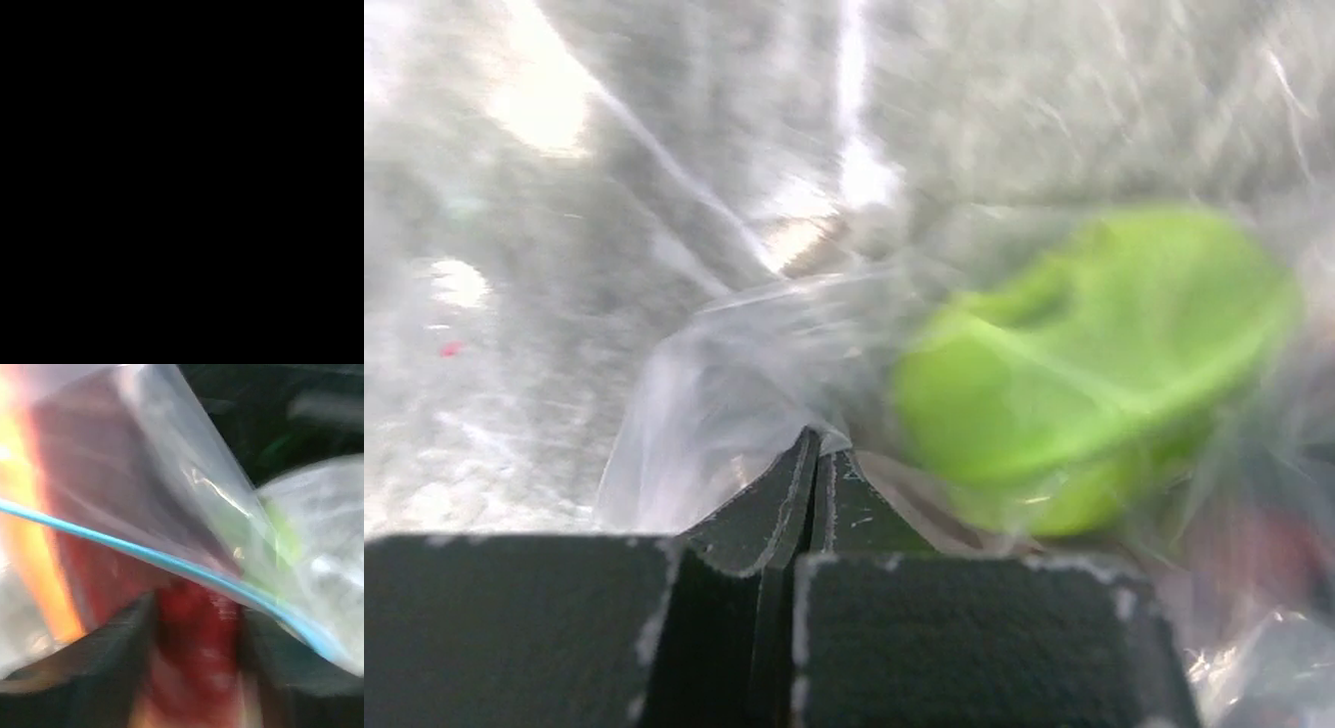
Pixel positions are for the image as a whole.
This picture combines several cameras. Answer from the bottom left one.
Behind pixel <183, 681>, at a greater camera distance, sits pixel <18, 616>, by seven centimetres.
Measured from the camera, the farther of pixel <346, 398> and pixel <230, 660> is pixel <230, 660>.
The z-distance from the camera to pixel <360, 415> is eleven centimetres.
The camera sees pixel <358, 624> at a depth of twenty-one centimetres.
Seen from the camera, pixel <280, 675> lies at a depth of seven centimetres.
